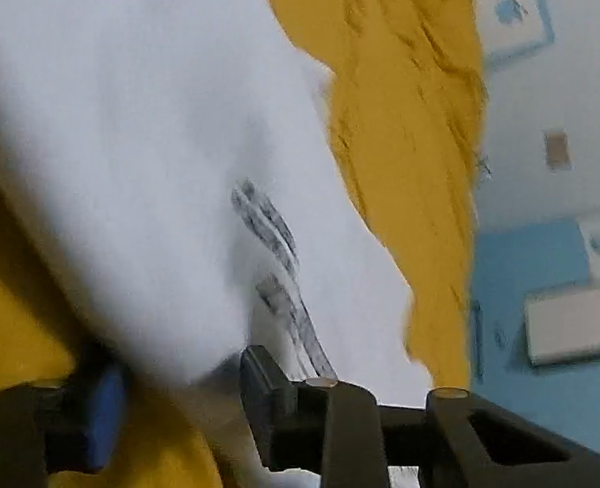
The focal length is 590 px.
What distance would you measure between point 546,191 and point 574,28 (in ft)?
2.189

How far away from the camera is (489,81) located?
79.37 inches

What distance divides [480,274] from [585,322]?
20.29 inches

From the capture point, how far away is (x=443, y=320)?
79.1cm

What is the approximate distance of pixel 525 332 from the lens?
194.6 centimetres

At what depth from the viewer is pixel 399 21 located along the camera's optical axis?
101.9cm

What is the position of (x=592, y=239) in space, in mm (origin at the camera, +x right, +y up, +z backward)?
(1173, 5, -2137)

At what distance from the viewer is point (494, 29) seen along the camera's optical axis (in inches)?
74.10

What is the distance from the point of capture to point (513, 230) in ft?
7.720

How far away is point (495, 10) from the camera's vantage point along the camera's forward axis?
72.45 inches

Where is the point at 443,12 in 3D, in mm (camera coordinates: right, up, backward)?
(390, 585, -1414)

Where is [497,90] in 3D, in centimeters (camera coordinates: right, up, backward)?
(74.2, 54.3, -203.3)

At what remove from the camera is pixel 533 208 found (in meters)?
2.291

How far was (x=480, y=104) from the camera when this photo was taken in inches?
67.43
